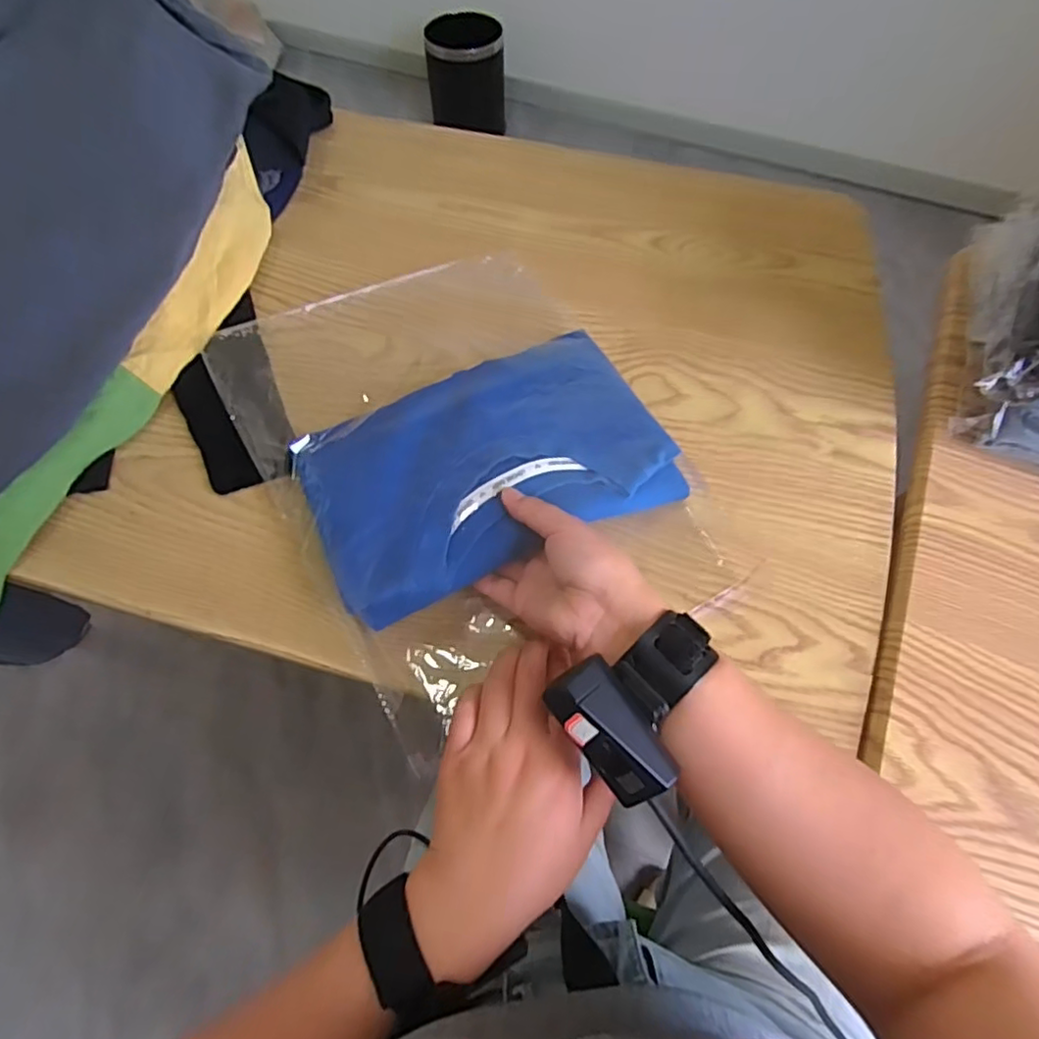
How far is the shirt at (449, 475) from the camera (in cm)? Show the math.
Edges: (324, 558), (655, 419)
Actual size ~ 25.0 cm
Size in pixels = sqrt((655 - 324)**2 + (558 - 419)**2) = 359 px
Focal length ~ 620 px
Depth = focal length * actual size / size in pixels = 620 * 25.0 / 359 = 43.2 cm
